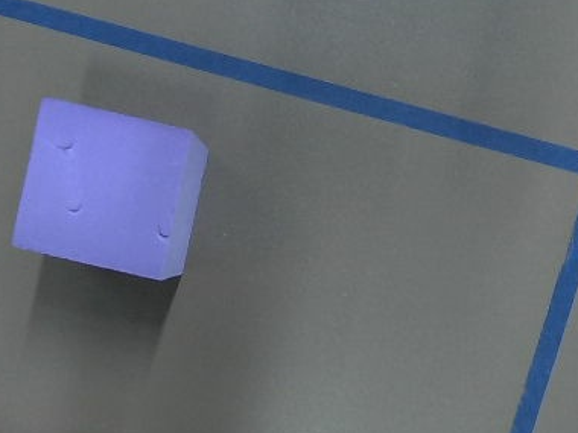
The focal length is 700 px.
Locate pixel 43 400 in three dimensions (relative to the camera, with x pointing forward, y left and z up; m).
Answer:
(0.329, 0.119, -0.089)

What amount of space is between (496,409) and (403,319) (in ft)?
0.201

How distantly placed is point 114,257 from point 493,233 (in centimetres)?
17.5

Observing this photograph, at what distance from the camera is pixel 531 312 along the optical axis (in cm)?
33.4

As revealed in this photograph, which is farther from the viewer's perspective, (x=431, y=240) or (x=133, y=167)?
(x=431, y=240)

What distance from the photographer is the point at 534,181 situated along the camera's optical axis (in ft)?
1.099

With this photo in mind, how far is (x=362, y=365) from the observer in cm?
33.2

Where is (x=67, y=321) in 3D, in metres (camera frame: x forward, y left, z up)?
(0.330, 0.107, -0.050)

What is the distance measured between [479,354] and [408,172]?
0.092 m

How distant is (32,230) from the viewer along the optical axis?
0.271 metres

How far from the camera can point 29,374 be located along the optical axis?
32.9 cm

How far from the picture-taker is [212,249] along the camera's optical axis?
13.08 inches

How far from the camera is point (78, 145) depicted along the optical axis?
27.3 centimetres

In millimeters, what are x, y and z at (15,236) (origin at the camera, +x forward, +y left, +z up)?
(271, 107, -8)

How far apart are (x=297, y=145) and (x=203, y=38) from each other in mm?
67

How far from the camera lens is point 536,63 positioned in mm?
336

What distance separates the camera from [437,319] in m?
0.333

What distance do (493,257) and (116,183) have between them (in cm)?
17.7

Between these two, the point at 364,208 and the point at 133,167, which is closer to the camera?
the point at 133,167

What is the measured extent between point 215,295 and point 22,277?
9.4 cm

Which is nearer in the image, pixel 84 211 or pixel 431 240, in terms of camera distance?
pixel 84 211
